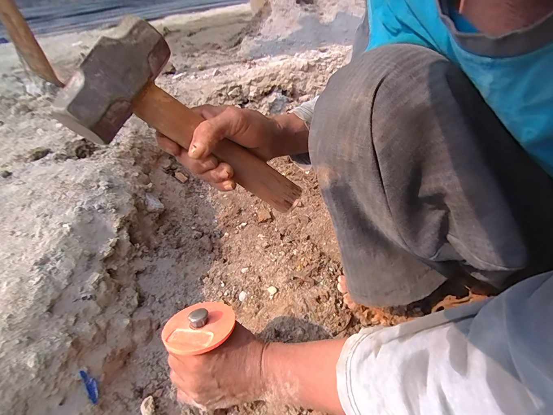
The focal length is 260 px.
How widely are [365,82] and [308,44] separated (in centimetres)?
106.7

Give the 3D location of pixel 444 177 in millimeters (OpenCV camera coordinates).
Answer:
(115, -21, 176)

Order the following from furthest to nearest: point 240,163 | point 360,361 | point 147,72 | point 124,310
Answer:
point 124,310 > point 240,163 > point 147,72 > point 360,361

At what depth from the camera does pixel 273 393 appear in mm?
268

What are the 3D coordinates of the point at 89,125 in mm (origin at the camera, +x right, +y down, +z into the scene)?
(-144, -63, 199)

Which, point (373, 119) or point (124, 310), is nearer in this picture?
point (373, 119)

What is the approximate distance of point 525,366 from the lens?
12.9 cm

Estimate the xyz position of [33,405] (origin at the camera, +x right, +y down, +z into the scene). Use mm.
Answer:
(-238, 193, 252)

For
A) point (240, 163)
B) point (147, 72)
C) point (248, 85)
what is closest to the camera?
point (147, 72)

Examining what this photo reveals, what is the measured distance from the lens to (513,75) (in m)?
0.141

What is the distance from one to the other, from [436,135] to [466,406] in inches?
6.20

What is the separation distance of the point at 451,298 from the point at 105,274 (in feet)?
1.617

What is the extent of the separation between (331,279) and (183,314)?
27.9cm

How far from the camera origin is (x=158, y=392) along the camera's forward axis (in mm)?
328

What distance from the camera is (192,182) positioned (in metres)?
0.670

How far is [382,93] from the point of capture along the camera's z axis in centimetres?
16.2

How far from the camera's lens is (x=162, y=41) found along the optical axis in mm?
238

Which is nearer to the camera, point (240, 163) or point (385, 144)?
point (385, 144)

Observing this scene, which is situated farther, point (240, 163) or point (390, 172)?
point (240, 163)

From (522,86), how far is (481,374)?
0.161m

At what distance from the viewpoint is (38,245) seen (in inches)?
13.84

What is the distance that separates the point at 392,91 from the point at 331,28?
1.193 m

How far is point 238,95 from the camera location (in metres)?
0.851
